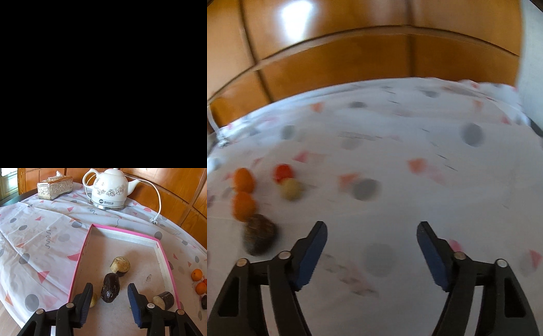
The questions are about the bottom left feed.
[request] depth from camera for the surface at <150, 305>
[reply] 6.8 centimetres.
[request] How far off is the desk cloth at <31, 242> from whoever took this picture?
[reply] 21.6 centimetres.
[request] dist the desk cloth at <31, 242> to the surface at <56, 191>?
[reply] 32.7 centimetres.
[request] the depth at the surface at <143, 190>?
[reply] 40.5 centimetres.
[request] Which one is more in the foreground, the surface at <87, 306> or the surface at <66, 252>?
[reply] The surface at <87, 306>.
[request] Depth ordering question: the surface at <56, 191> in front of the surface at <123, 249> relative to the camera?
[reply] Nope.
